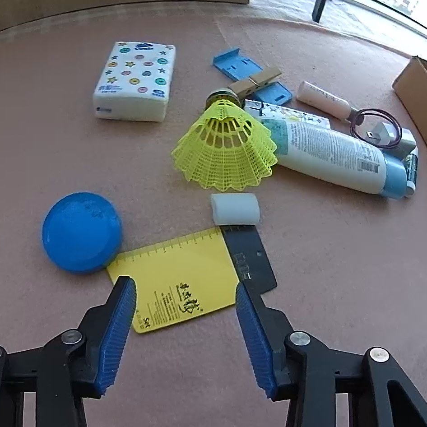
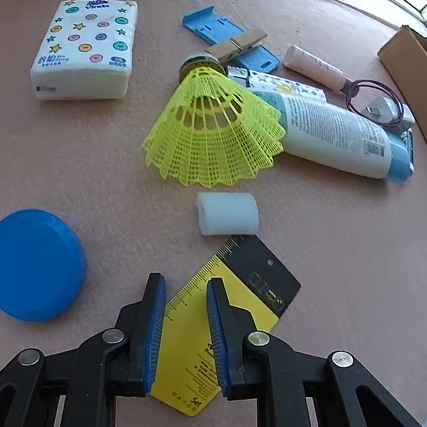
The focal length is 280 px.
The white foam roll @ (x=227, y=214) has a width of 21 mm.
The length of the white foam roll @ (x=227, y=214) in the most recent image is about 31 mm.
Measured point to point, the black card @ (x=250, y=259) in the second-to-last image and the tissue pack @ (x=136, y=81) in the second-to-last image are 145 mm apart.
